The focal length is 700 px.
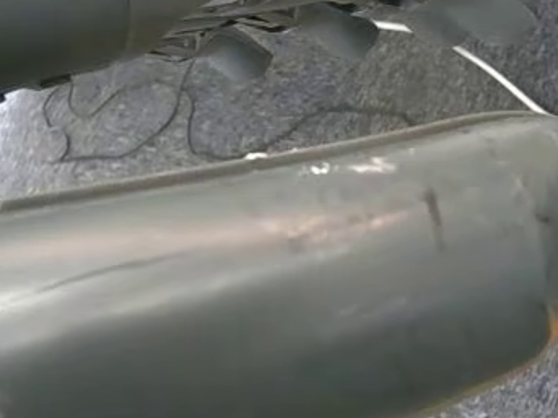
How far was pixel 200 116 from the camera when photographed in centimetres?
106.5

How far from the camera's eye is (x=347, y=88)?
91.1 cm

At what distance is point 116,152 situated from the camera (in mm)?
1148

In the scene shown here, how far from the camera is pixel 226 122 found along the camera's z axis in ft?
3.339
